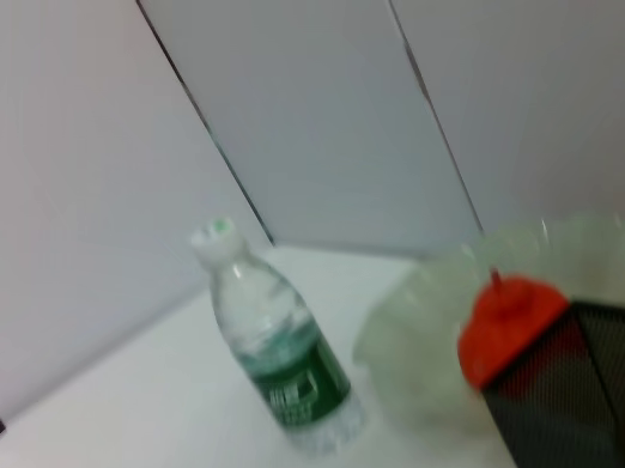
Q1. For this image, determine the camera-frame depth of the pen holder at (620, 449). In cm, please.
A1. about 26.6 cm

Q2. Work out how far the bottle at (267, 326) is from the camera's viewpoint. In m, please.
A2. about 0.468 m

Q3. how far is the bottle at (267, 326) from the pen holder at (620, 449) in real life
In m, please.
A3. about 0.262 m

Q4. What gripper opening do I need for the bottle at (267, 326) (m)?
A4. about 0.057 m

